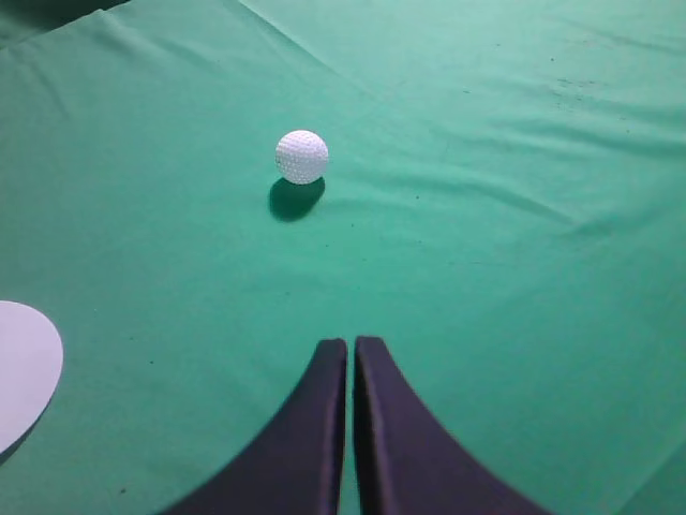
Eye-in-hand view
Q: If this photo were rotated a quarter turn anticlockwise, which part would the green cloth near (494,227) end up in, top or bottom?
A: top
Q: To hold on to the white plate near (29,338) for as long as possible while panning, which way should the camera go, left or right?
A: left
